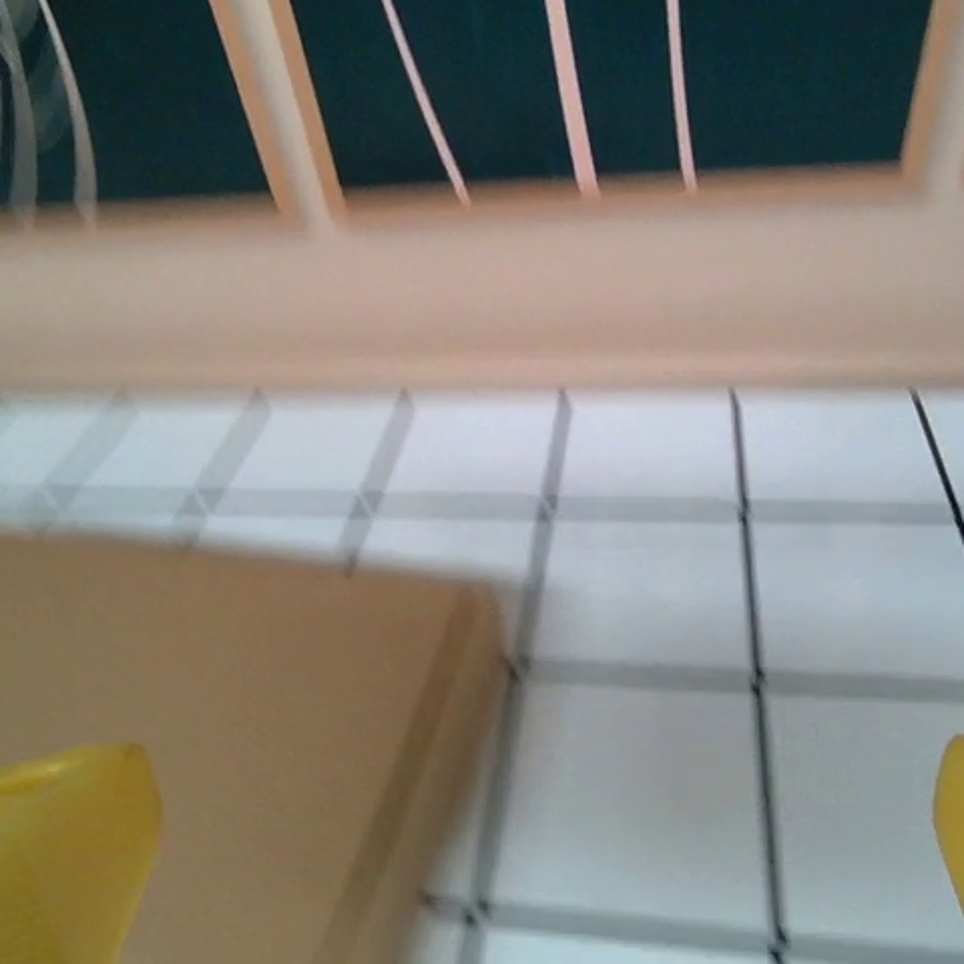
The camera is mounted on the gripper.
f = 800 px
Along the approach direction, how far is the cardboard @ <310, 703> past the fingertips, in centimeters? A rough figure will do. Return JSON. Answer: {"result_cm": 15}
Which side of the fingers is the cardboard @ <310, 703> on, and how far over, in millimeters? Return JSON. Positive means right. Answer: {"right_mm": -78}
